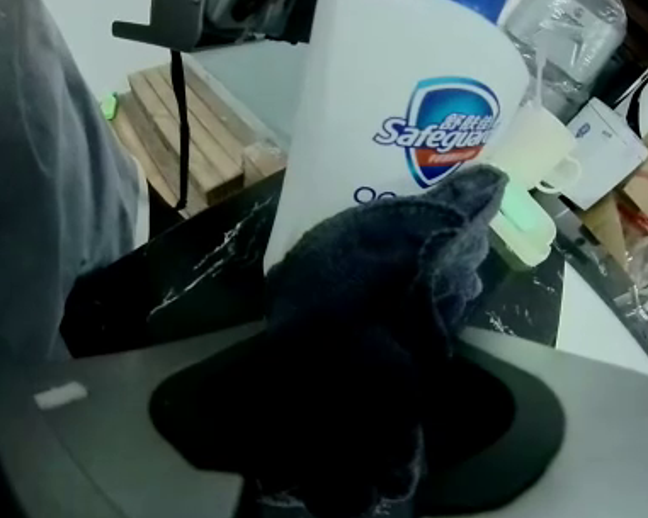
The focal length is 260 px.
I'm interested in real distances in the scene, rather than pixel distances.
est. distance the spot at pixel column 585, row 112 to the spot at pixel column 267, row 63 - 149.1 centimeters
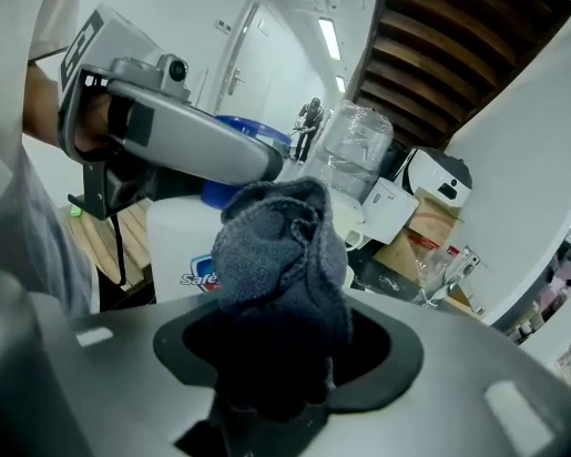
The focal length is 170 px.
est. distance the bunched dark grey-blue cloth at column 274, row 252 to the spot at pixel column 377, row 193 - 112.2 centimeters
